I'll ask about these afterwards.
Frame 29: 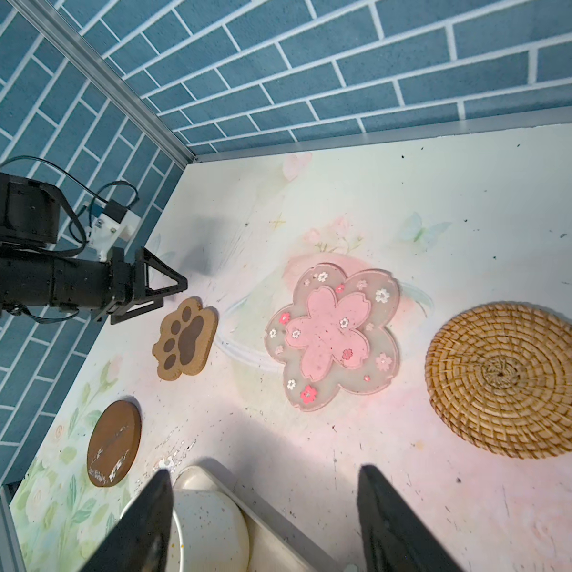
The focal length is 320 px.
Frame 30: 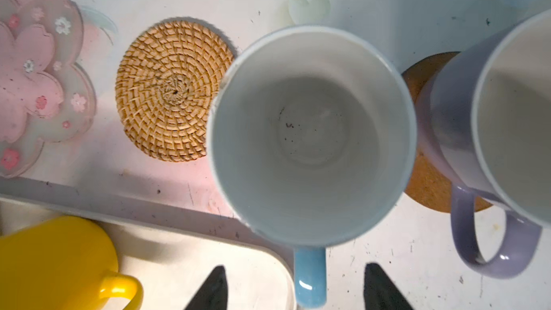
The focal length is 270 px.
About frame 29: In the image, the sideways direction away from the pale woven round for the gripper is left.
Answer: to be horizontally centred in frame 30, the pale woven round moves right.
